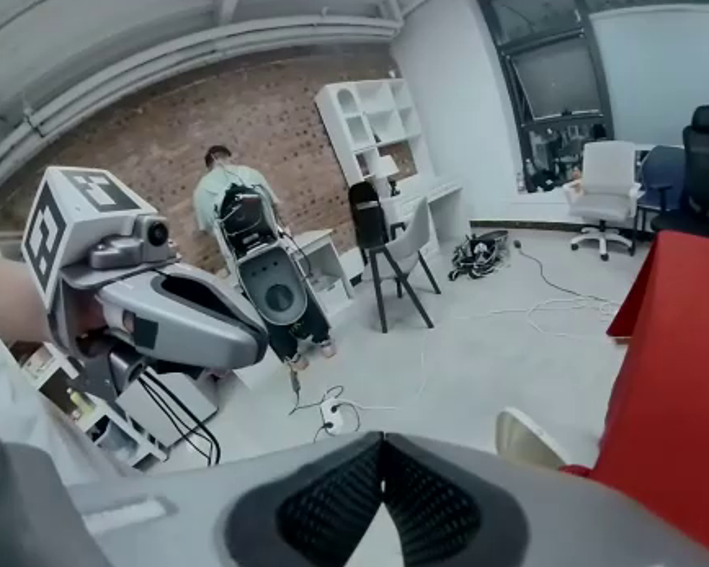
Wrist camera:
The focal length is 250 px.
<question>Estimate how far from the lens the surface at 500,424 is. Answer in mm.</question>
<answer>Somewhere near 360 mm.</answer>
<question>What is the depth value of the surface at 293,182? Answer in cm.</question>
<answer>Its depth is about 228.8 cm.</answer>
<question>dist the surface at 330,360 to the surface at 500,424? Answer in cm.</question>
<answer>About 144.2 cm.</answer>
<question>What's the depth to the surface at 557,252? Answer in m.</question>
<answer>Close to 1.724 m.</answer>
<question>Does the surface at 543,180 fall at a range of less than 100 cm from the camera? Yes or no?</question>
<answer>No.</answer>
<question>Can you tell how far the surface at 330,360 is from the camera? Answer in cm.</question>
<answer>It's 170.3 cm away.</answer>
